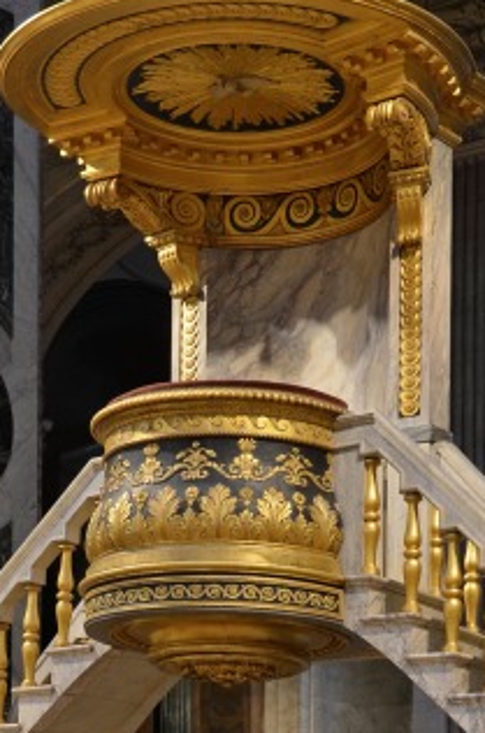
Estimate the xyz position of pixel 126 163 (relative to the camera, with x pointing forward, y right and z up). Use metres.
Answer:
(13.38, -0.64, 1.12)

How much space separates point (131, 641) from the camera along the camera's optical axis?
38.4 ft

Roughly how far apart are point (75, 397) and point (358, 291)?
14684mm

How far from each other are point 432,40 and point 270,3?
2.99 ft

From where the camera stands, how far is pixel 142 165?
13455mm

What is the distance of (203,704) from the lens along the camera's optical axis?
26.1m

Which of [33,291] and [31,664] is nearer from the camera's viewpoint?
[31,664]

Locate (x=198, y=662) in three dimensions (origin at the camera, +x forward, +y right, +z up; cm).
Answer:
(1155, -21, -143)

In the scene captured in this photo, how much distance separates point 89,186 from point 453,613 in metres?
3.79

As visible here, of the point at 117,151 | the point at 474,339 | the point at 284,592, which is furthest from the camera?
the point at 474,339

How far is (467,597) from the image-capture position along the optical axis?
10789mm

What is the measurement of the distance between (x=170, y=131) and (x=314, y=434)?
8.70ft

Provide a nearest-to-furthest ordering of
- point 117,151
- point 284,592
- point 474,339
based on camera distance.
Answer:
1. point 284,592
2. point 117,151
3. point 474,339

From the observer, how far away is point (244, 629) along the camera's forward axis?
37.0 feet

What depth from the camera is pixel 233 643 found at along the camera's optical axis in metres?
11.4

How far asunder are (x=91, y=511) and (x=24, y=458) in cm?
300

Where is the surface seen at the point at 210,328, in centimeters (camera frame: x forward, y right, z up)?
(1377, -19, 22)

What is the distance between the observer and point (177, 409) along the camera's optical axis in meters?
11.2

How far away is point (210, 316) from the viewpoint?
13.8m

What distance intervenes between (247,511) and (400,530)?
1.01 meters

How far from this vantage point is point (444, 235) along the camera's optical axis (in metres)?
12.6

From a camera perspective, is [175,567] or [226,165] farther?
[226,165]
